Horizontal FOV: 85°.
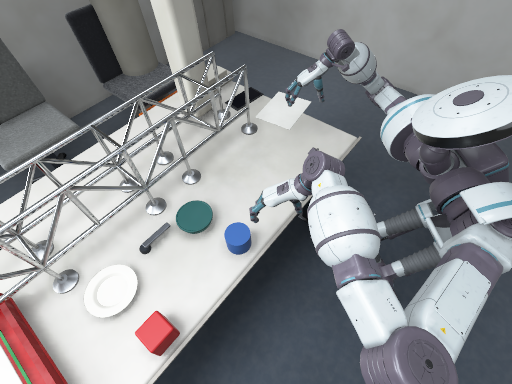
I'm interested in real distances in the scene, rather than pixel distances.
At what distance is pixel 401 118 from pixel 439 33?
217.3 cm

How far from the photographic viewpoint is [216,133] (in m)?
1.304

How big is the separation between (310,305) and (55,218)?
4.531 feet

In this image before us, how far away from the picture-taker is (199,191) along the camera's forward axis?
128.8 centimetres

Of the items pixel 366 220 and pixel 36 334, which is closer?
pixel 366 220

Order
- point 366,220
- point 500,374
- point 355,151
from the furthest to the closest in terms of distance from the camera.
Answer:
point 355,151, point 500,374, point 366,220

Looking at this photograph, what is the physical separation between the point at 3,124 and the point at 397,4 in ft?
10.849

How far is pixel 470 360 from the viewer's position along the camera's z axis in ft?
4.858

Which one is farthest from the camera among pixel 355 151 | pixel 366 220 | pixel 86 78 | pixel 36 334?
pixel 86 78

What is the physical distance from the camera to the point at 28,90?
2.026 meters

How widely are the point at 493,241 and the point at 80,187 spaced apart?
45.15 inches

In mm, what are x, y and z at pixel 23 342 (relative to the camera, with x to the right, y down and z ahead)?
(-726, 470, 873)

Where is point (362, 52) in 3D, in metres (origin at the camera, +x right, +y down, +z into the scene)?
(0.422, -0.553, 1.108)

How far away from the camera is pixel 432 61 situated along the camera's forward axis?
8.445 ft

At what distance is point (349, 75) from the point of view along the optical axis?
1166mm

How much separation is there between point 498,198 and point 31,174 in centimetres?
137.3

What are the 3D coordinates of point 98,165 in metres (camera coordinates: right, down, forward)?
(-0.511, -0.086, 0.906)

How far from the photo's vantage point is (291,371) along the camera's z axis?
1.482 meters

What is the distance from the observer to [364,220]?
0.564m

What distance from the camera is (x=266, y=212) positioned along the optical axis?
1206 millimetres

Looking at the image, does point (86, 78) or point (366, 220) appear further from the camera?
point (86, 78)

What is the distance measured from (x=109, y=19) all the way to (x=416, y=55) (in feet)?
8.614

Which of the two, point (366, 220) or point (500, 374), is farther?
point (500, 374)
